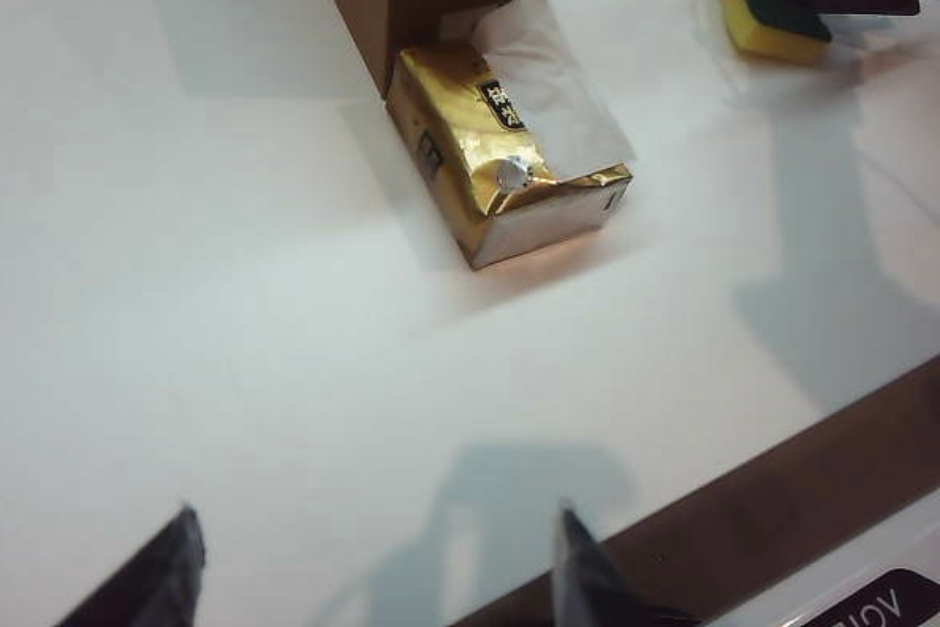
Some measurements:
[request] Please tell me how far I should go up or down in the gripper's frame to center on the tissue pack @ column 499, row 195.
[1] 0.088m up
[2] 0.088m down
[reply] 2
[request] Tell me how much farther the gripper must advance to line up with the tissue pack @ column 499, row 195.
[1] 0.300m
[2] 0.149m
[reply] 1
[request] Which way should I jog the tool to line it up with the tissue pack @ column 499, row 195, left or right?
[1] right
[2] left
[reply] 1
